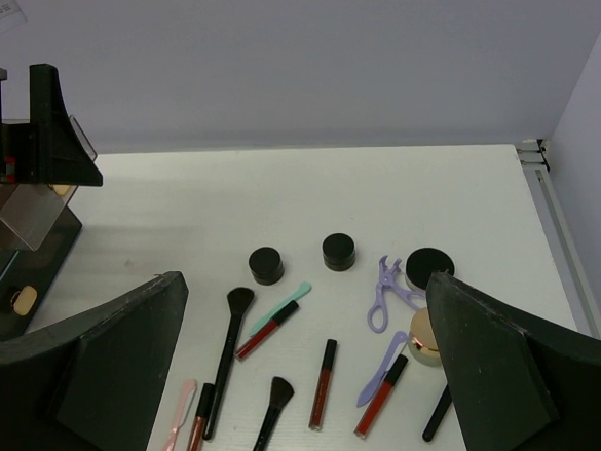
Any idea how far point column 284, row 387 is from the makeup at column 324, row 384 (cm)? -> 4.7
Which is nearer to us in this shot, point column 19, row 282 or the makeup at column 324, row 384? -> makeup at column 324, row 384
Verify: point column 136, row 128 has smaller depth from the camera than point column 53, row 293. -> no
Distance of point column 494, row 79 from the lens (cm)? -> 62.4
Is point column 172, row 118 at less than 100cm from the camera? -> yes
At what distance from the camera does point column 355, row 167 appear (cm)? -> 69.6
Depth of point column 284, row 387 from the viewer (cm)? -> 47.2
